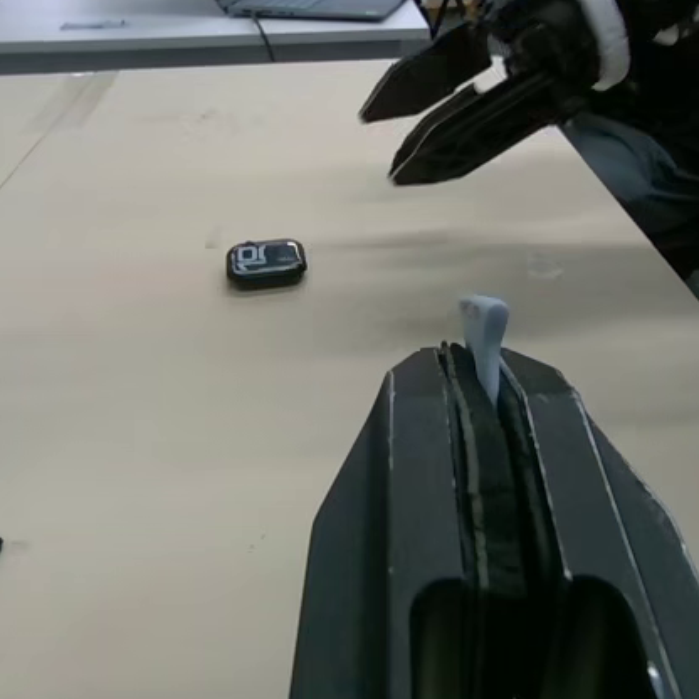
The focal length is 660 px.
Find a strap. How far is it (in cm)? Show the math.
Location: (484, 336)
Endpoints: (483, 296), (483, 390)
Span in pixels = 390 - 296 = 94 px
True span ≈ 1.1 cm
Depth = focal length · true span / span in pixels = 660 · 1.1 / 94 = 7.7 cm
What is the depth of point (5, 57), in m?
0.882
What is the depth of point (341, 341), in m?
0.299
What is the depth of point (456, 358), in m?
0.083
